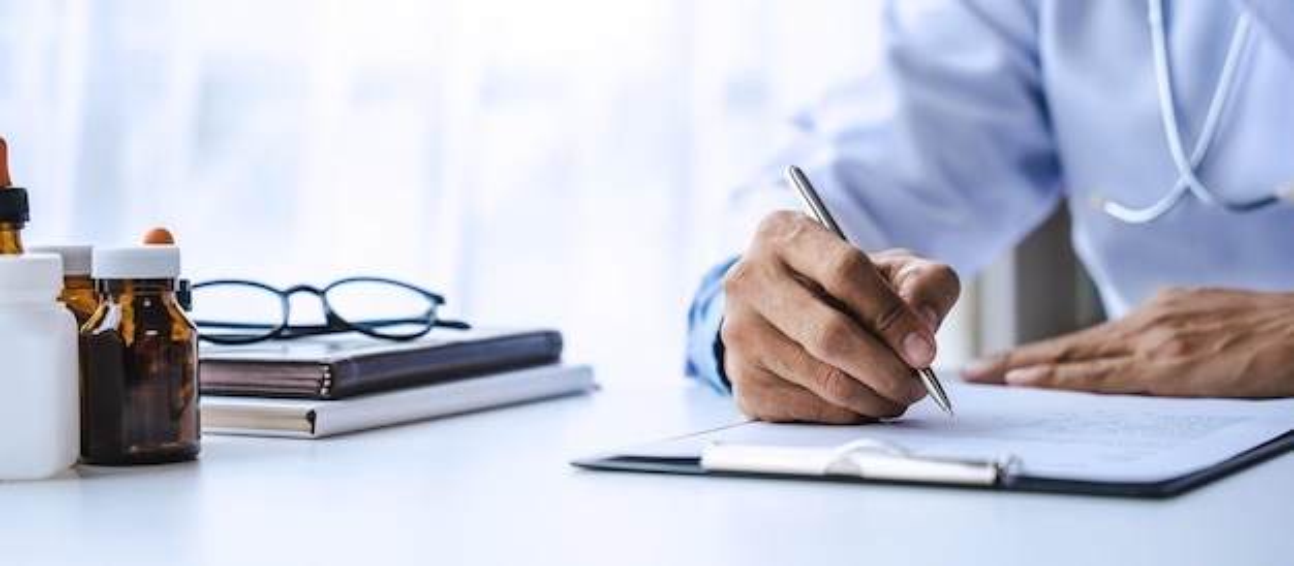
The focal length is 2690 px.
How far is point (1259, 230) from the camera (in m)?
1.485
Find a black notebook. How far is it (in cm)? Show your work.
Position in the image: (368, 362)
Edges: (199, 374), (559, 346)
Span in the image = √((559 - 199)² + (374 - 346)²) = 361 px
Actual span ≈ 14.7 cm
Depth = focal length · actual span / span in the image = 2690 · 14.7 / 361 = 109.5 cm
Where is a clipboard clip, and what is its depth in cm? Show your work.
Position in the image: (854, 463)
Edges: (701, 455), (1007, 472)
Span in the image = √((1007 - 701)² + (472 - 455)²) = 306 px
Actual span ≈ 10.5 cm
Depth = focal length · actual span / span in the image = 2690 · 10.5 / 306 = 92.3 cm
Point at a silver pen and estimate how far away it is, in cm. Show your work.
Position in the image: (834, 226)
Edges: (788, 166), (951, 414)
Span in the image = √((951 - 788)² + (414 - 166)²) = 297 px
Actual span ≈ 12.3 cm
Depth = focal length · actual span / span in the image = 2690 · 12.3 / 297 = 111.4 cm
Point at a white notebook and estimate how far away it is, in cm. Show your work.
Position in the image: (391, 401)
Edges: (205, 426), (590, 381)
Span in the image = √((590 - 205)² + (426 - 381)²) = 388 px
Actual span ≈ 15.7 cm
Depth = focal length · actual span / span in the image = 2690 · 15.7 / 388 = 108.8 cm
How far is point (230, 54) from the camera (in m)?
1.568
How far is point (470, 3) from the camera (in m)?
1.660
